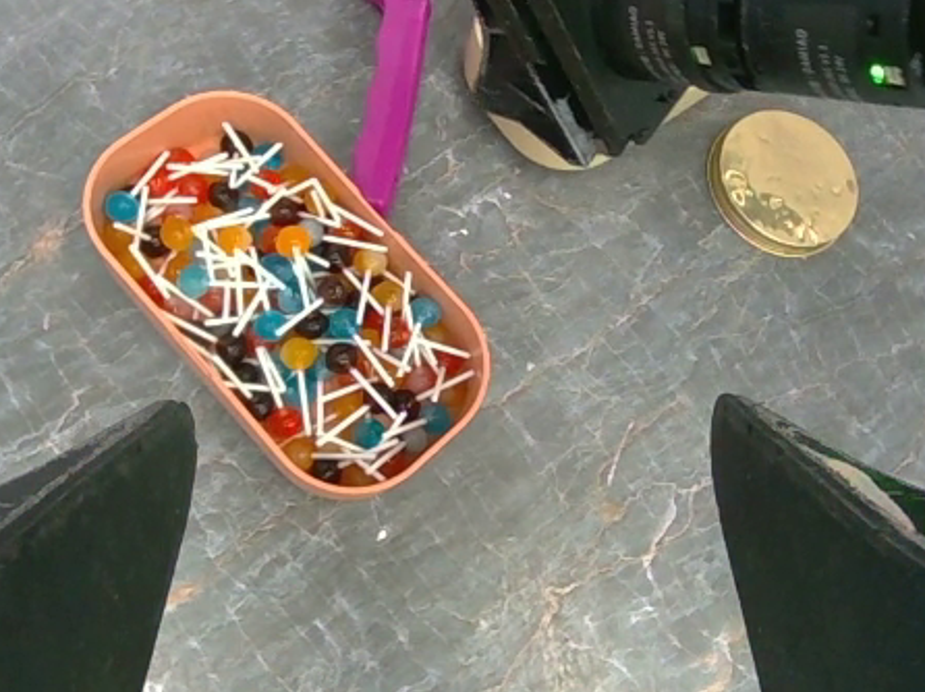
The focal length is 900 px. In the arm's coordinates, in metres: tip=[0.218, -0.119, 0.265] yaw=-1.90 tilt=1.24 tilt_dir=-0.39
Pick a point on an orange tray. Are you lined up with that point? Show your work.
Orange tray: at (185, 127)
Where the gripper would land if lowered straight down: (343, 551)
Gap right in the picture ≈ -0.081 m
Gap up in the picture ≈ 0.182 m
Picture right, in the arm's axes = (cos(yaw), sin(yaw)) = (cos(-1.90), sin(-1.90)) = (-0.323, -0.946)
Picture up, in the arm's axes = (-sin(yaw), cos(yaw)) = (0.946, -0.323)
Move = gap right · picture right + gap up · picture up = -0.081 · (-0.323, -0.946) + 0.182 · (0.946, -0.323) = (0.198, 0.018) m
Target = tip + move = (0.218, -0.119) + (0.198, 0.018) = (0.416, -0.101) m
Distance to move = √(0.198² + 0.018²) = 0.199 m
Lined up (within 0.02 m)? 0.199 ≥ 0.02, so no
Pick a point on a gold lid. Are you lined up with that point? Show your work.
Gold lid: at (778, 162)
Where the gripper would land if lowered straight down: (343, 551)
Gap right in the picture ≈ 0.225 m
Gap up in the picture ≈ 0.206 m
Picture right, in the arm's axes = (cos(yaw), sin(yaw)) = (cos(-1.90), sin(-1.90)) = (-0.323, -0.946)
Picture up, in the arm's axes = (-sin(yaw), cos(yaw)) = (0.946, -0.323)
Move = gap right · picture right + gap up · picture up = 0.225 · (-0.323, -0.946) + 0.206 · (0.946, -0.323) = (0.122, -0.279) m
Target = tip + move = (0.218, -0.119) + (0.122, -0.279) = (0.340, -0.398) m
Distance to move = √(0.122² + (-0.279)²) = 0.305 m
Lined up (within 0.02 m)? 0.305 ≥ 0.02, so no
